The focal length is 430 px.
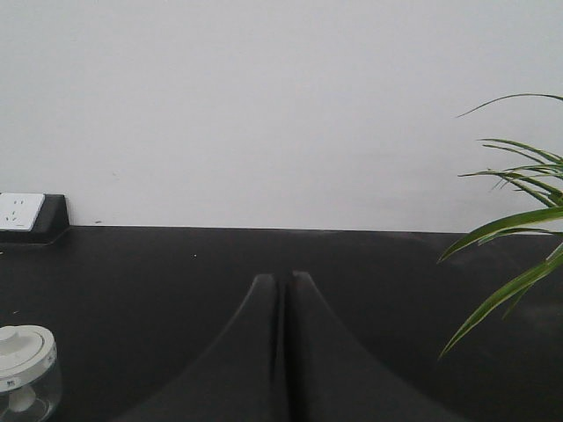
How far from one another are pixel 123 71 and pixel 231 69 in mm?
208

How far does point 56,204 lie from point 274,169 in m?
0.462

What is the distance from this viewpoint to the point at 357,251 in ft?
2.877

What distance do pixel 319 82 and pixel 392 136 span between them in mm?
194

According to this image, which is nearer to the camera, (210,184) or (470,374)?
(470,374)

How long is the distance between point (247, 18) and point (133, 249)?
1.603 feet

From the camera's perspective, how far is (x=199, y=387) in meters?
0.070

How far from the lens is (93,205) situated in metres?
0.951

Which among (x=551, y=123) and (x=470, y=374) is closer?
(x=470, y=374)

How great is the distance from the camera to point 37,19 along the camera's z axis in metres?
0.810

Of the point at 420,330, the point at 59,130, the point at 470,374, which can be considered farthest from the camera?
the point at 59,130

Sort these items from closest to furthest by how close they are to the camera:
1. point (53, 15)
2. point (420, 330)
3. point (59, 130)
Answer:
point (420, 330) → point (53, 15) → point (59, 130)

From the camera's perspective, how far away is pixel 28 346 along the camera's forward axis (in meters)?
0.449

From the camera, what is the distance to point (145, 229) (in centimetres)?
94.6

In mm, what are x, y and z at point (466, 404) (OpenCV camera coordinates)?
(214, 240, 506)

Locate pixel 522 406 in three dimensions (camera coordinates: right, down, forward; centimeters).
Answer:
(28.0, 24.3, 50.7)

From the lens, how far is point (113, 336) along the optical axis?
23.39 inches

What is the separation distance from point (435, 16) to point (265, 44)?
12.77 inches

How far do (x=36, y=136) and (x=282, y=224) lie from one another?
1.764 feet

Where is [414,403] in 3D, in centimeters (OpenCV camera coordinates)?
(2.0, 3.1, 6.5)

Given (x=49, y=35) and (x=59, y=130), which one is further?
(x=59, y=130)

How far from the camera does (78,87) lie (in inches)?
33.83

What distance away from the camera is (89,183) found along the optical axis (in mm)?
924
